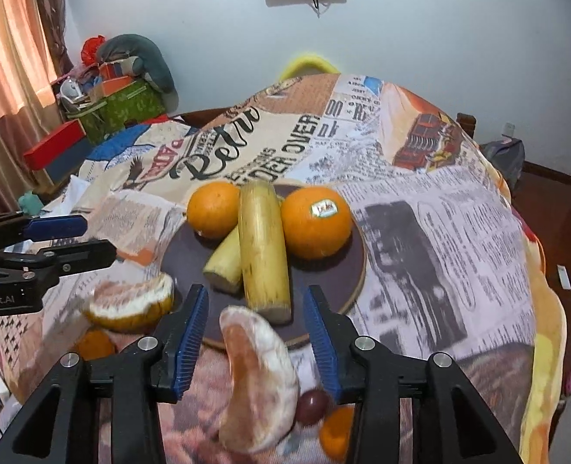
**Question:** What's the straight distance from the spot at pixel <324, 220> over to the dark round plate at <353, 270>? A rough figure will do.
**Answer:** roughly 5 cm

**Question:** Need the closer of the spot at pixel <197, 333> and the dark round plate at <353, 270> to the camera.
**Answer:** the spot at pixel <197, 333>

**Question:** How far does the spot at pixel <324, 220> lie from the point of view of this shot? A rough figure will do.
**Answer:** roughly 21 cm

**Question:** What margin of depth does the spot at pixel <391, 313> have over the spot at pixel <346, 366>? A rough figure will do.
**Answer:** roughly 12 cm

